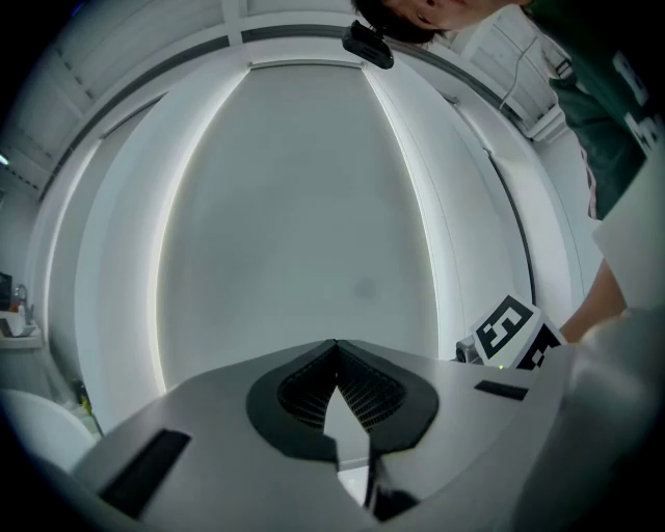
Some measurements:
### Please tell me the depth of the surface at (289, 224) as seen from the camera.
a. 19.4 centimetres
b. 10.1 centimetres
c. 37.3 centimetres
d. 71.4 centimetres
c

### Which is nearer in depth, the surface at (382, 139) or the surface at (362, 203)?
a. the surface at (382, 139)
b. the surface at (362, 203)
b

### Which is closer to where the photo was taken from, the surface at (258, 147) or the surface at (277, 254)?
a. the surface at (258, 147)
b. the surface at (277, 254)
b

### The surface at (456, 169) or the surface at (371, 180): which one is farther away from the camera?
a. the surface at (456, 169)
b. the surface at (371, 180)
b

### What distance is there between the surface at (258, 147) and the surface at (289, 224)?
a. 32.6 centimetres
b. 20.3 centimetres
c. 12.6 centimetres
a

